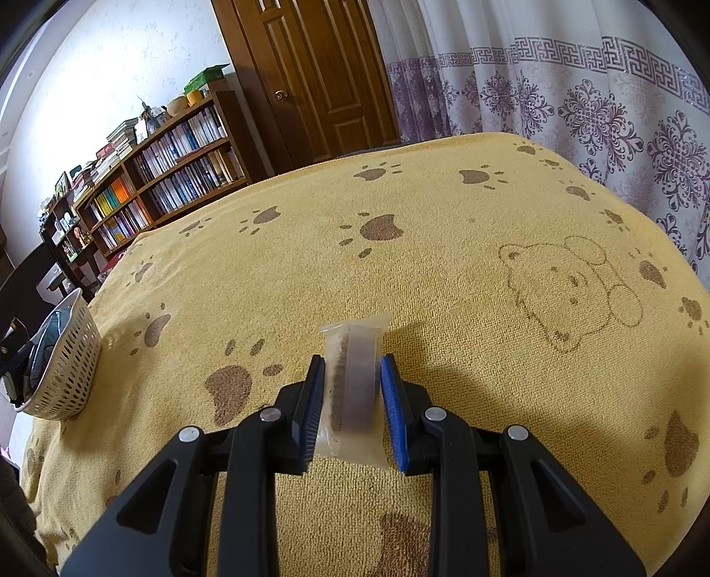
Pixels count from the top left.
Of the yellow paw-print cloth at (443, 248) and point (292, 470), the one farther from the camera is the yellow paw-print cloth at (443, 248).
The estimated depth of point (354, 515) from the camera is 9 centimeters.
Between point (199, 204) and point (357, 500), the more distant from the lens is point (199, 204).
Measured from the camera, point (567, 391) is 10 centimeters away.
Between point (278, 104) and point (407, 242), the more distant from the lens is point (278, 104).
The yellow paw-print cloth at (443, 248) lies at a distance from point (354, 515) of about 18 centimeters.
